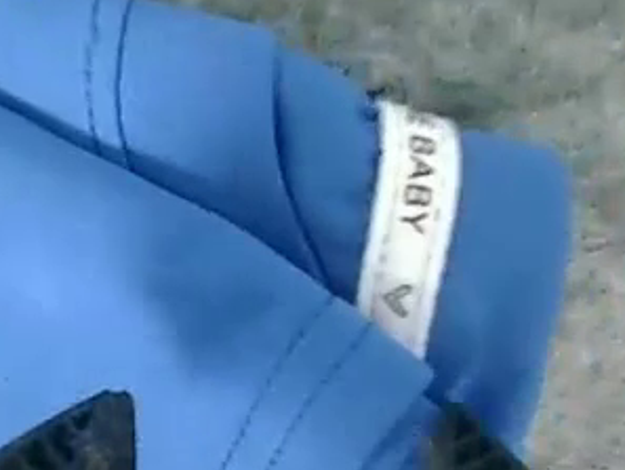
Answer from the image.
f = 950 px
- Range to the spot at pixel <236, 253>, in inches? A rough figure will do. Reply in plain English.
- In this image, the depth of the spot at pixel <236, 253> is roughly 5 inches.
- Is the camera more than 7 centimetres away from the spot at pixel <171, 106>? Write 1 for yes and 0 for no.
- 1
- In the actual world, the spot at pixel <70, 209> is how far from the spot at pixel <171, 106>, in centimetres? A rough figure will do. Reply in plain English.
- The spot at pixel <70, 209> and the spot at pixel <171, 106> sit about 2 centimetres from each other.
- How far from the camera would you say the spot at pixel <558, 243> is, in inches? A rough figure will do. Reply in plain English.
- From where the picture was taken, the spot at pixel <558, 243> is about 5 inches away.
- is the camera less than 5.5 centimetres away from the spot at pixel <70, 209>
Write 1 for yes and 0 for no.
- 0
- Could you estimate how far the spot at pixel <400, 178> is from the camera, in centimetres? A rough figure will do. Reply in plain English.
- In this image, the depth of the spot at pixel <400, 178> is roughly 13 centimetres.
